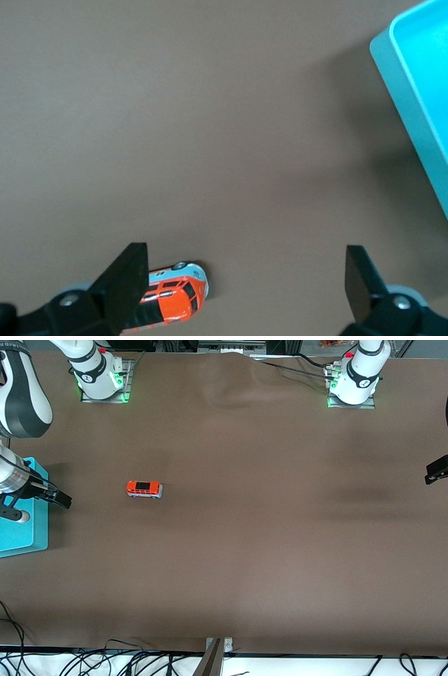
range to the bus seen at (169, 298) (millimetres):
367
the bus seen at (169, 298) offset left or right (millimetres):
99 left
the bus seen at (169, 298) up/down from approach axis (gripper frame) (millimetres):
148 down
